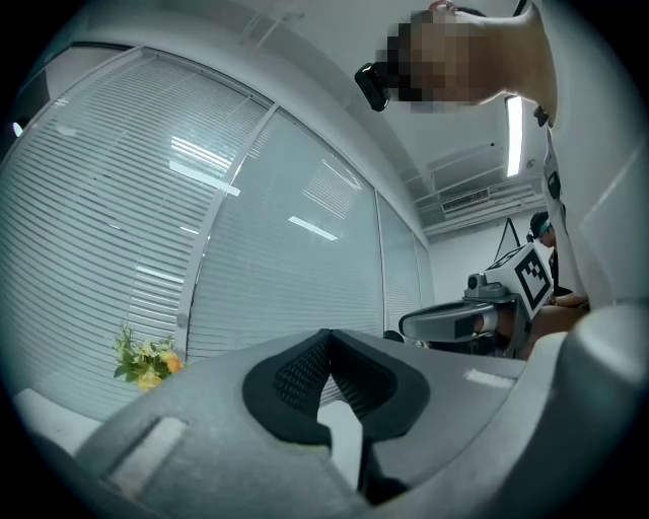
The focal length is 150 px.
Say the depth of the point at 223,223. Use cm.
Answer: 46.1 cm.
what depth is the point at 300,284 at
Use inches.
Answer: 24.8 in.
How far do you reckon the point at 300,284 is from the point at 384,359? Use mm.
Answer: 585 mm.
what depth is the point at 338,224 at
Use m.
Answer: 0.882 m.
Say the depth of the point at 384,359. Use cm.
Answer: 6.4 cm.
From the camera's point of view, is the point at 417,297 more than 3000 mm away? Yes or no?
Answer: No.
